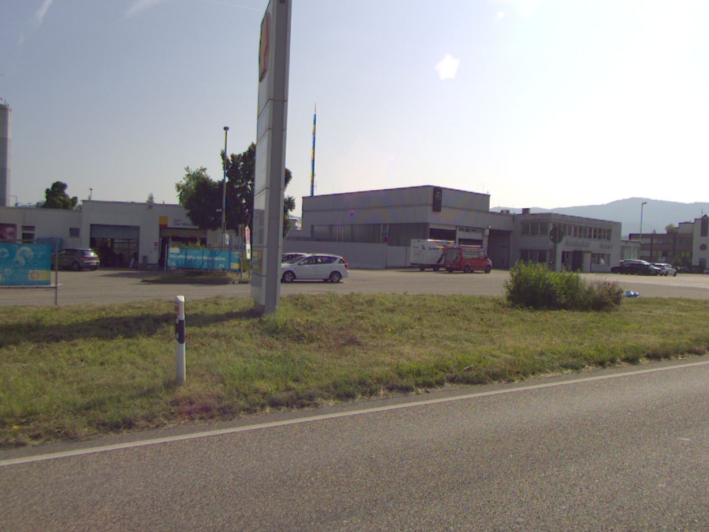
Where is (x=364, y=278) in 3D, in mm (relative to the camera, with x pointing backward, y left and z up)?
(-32088, -496, -701)

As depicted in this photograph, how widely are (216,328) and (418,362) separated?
3.44 metres

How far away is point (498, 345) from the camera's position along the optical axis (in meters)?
9.43

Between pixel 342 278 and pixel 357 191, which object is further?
pixel 357 191

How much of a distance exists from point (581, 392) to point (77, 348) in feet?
22.1

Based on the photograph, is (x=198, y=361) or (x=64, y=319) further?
(x=64, y=319)

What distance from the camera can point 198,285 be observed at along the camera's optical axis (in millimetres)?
24636

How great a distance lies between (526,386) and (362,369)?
7.18 feet

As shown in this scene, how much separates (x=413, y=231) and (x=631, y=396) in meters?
55.9

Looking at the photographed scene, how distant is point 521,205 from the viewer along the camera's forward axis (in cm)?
7235

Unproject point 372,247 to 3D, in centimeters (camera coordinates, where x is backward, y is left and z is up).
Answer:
(-5830, -177, 178)

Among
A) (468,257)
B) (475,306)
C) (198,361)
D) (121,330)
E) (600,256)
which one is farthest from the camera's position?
(600,256)

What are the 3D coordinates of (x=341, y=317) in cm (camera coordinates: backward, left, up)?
(-1156, 27, -100)

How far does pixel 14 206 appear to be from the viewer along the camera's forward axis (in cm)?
4413

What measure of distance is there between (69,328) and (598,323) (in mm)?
11046

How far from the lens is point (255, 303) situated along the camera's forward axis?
1291 cm

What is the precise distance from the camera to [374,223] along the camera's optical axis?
6728 cm

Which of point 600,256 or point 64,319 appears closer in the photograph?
point 64,319

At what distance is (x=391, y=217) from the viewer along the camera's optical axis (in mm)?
64861

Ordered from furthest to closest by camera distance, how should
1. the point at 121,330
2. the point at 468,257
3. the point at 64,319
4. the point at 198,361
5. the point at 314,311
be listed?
the point at 468,257, the point at 314,311, the point at 64,319, the point at 121,330, the point at 198,361

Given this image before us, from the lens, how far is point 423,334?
421 inches

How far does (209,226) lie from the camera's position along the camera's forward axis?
130 feet

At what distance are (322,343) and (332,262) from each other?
72.8 ft
